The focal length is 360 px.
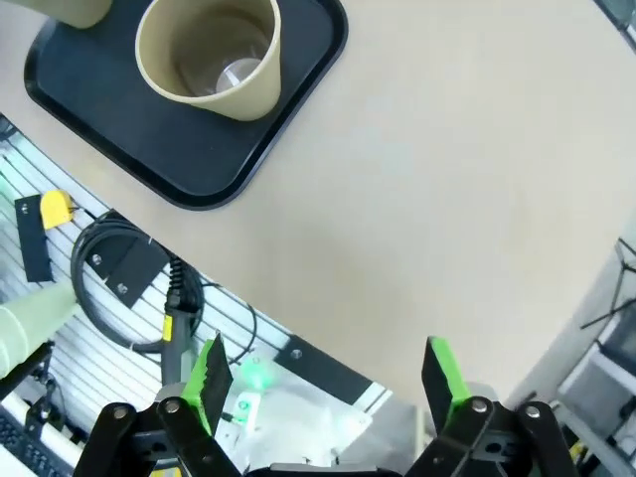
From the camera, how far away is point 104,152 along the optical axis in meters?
0.317

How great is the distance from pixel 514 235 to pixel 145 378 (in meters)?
0.580

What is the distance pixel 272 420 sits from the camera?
0.454 m

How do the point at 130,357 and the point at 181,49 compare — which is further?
the point at 130,357

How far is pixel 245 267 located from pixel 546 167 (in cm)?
35.1

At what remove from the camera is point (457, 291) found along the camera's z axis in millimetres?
378

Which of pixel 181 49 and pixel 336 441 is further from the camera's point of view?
pixel 336 441

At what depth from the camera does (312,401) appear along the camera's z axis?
0.524 m

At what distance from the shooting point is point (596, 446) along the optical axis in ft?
3.246

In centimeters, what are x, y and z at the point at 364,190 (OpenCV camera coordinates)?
(4.0, -5.8, 35.1)

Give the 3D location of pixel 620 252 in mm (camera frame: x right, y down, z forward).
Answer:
(1425, 20, 1311)

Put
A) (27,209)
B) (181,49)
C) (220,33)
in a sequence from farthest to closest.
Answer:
(27,209)
(220,33)
(181,49)

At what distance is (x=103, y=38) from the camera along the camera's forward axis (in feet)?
0.968

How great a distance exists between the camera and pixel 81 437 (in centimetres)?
57.4

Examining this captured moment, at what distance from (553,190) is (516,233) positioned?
7.1 cm

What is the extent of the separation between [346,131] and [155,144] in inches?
7.57

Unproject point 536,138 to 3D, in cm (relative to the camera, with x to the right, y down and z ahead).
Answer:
(23.8, -12.3, 34.2)

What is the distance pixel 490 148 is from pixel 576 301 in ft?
0.777

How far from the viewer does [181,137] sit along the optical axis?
12.90 inches

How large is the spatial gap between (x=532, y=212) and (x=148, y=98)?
1.413 feet

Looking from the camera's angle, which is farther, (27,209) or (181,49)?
(27,209)

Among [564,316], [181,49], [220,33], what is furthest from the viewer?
[564,316]

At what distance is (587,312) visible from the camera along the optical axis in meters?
1.367
